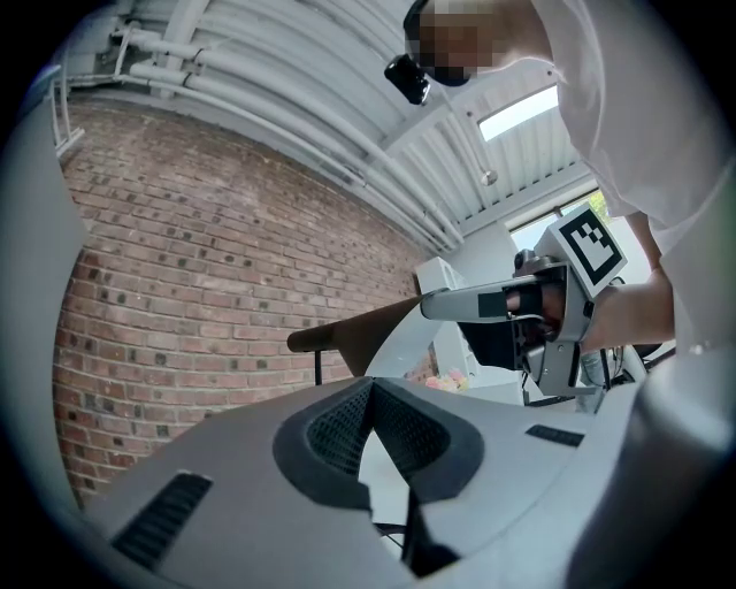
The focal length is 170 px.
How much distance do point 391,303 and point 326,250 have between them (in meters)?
0.62

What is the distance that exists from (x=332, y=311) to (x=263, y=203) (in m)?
0.68

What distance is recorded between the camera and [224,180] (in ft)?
2.06

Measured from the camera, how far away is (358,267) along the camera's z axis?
115.2cm

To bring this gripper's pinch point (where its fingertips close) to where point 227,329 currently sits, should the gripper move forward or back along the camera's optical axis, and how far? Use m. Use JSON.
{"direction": "forward", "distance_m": 0.410}

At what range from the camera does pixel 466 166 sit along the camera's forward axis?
1.62 m

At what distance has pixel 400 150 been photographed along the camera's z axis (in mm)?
1233

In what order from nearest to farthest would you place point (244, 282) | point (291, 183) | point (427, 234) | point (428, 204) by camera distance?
point (244, 282) < point (291, 183) < point (428, 204) < point (427, 234)

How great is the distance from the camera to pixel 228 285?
1.847 ft

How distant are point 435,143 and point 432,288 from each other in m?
1.46

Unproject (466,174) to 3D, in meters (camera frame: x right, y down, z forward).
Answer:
(1.194, -1.459, 1.735)

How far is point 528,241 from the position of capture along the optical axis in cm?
217.8

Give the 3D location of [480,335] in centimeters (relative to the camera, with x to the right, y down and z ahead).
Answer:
(11.0, 4.3, 15.4)

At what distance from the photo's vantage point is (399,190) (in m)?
1.62

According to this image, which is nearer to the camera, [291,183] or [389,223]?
[291,183]

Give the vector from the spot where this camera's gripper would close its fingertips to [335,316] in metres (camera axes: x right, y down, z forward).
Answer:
(-0.186, 0.075, 0.776)

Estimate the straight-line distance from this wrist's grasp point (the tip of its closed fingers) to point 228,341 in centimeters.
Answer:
66.4

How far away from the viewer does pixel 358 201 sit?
1.45m

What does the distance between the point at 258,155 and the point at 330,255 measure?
32.01 inches

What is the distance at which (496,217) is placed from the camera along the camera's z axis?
2.21m

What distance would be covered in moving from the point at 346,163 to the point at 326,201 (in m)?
0.41

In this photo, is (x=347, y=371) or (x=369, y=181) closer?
(x=347, y=371)

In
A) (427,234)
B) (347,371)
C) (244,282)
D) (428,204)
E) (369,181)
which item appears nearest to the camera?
(244,282)

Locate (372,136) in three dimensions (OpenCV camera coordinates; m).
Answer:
(0.022, -1.376, 1.224)

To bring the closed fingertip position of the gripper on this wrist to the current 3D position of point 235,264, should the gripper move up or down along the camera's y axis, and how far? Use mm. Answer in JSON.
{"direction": "up", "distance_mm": 169}

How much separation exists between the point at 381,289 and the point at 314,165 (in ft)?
3.66

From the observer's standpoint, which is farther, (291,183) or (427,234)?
(427,234)
